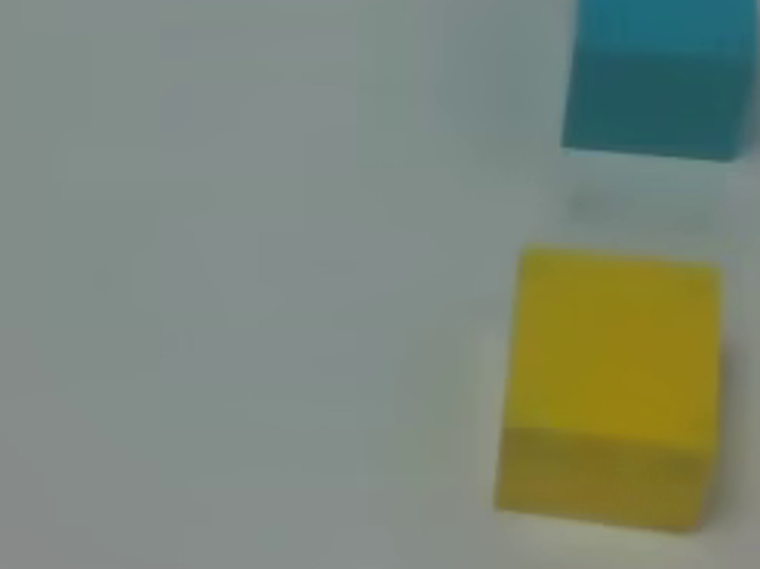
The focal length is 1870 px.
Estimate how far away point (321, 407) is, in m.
0.387
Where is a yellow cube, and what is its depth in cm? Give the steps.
Location: (613, 361)
Edge pixels: (600, 520), (629, 260)
Size in pixels = sqrt((629 - 600)^2 + (520 - 260)^2) = 262 px
Real size: about 5.1 cm
Depth = focal length * real size / size in pixels = 1870 * 5.1 / 262 = 36.4 cm
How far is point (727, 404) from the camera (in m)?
0.387
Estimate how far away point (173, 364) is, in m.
0.394
